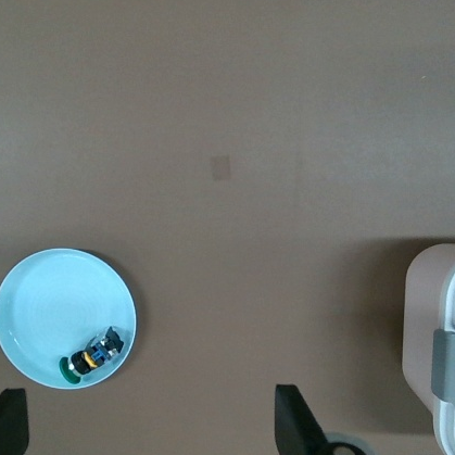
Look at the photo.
**Give me the fingertip distance to the light blue plate at x=62, y=296. In meters, please. Just the number.**
0.411

